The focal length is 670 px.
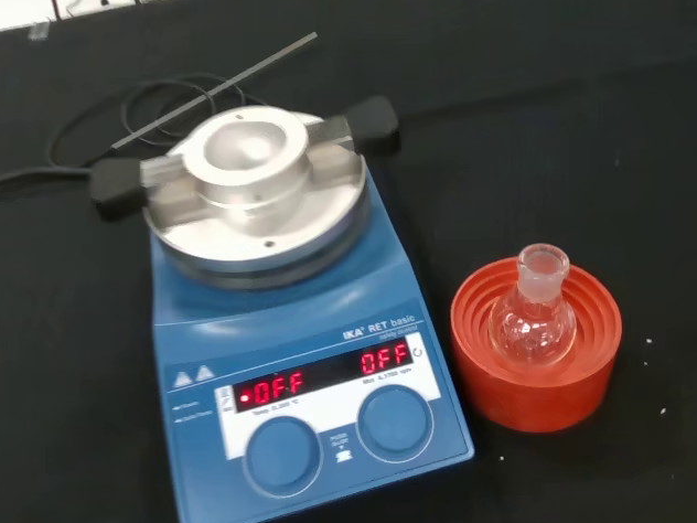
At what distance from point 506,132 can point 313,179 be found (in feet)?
0.762

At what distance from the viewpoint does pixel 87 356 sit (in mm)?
465

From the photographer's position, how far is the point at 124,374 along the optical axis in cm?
45.1

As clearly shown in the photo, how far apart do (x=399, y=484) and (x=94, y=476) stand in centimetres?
18.1

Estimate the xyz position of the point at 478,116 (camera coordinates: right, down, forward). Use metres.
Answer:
(0.115, -0.129, 0.601)

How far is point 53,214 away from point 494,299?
0.377m

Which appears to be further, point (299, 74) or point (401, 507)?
point (299, 74)

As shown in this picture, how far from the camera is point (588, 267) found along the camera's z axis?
47.0cm

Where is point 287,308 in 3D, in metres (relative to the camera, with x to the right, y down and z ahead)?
(-0.036, 0.028, 0.397)

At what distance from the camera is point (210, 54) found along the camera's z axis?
0.724 meters

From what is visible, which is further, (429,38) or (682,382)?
(429,38)

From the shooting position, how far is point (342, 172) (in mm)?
425

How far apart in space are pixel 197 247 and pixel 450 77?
1.158ft

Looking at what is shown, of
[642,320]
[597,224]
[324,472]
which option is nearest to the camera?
[324,472]

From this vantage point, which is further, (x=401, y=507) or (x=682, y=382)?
(x=682, y=382)

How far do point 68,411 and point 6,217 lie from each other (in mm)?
221

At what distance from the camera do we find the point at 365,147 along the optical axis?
0.414 m

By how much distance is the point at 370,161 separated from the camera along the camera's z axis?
22.61 inches

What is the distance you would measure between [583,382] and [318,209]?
0.179 meters

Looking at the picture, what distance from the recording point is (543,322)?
37.7cm

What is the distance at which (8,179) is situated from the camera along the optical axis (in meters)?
0.610

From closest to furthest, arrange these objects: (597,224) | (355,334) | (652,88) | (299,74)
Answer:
(355,334) < (597,224) < (652,88) < (299,74)

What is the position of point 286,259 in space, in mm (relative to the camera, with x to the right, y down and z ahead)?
(-36, -1, 391)
